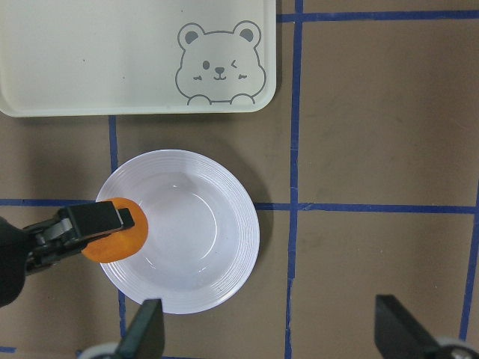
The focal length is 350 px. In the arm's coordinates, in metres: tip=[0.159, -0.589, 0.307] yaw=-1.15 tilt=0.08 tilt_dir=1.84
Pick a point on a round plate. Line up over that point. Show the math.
Round plate: pixel (195, 259)
Where the gripper would land: (269, 199)
Gap right in the picture ≈ -0.103 m
Gap up in the picture ≈ -0.084 m
Picture right, in the arm's axes = (cos(yaw), sin(yaw)) = (cos(-1.15), sin(-1.15)) = (0.408, -0.913)
Picture up, in the arm's axes = (-sin(yaw), cos(yaw)) = (0.913, 0.408)
Move = gap right × picture right + gap up × picture up = -0.103 × (0.408, -0.913) + (-0.084) × (0.913, 0.408) = (-0.119, 0.060) m
Target = tip + move = (0.159, -0.589) + (-0.119, 0.060) = (0.040, -0.529) m
Distance to move = √((-0.119)² + 0.060²) = 0.133 m
Already lined up (within 0.02 m)? 0.133 ≥ 0.02, so no
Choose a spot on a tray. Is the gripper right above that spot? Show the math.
Tray: pixel (87, 56)
Where the gripper would land: (269, 199)
Gap right in the picture ≈ -0.235 m
Gap up in the picture ≈ 0.193 m
Picture right, in the arm's axes = (cos(yaw), sin(yaw)) = (cos(-1.15), sin(-1.15)) = (0.408, -0.913)
Picture up, in the arm's axes = (-sin(yaw), cos(yaw)) = (0.913, 0.408)
Move = gap right × picture right + gap up × picture up = -0.235 × (0.408, -0.913) + 0.193 × (0.913, 0.408) = (0.080, 0.293) m
Target = tip + move = (0.159, -0.589) + (0.080, 0.293) = (0.239, -0.296) m
Distance to move = √(0.080² + 0.293²) = 0.304 m
Lined up (within 0.02 m)? 0.304 ≥ 0.02, so no
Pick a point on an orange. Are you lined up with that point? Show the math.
Orange: pixel (120, 244)
Where the gripper would land: (269, 199)
Gap right in the picture ≈ -0.155 m
Gap up in the picture ≈ -0.027 m
Picture right, in the arm's axes = (cos(yaw), sin(yaw)) = (cos(-1.15), sin(-1.15)) = (0.408, -0.913)
Picture up, in the arm's axes = (-sin(yaw), cos(yaw)) = (0.913, 0.408)
Move = gap right × picture right + gap up × picture up = -0.155 × (0.408, -0.913) + (-0.027) × (0.913, 0.408) = (-0.088, 0.130) m
Target = tip + move = (0.159, -0.589) + (-0.088, 0.130) = (0.071, -0.459) m
Distance to move = √((-0.088)² + 0.130²) = 0.157 m
Lined up (within 0.02 m)? 0.157 ≥ 0.02, so no
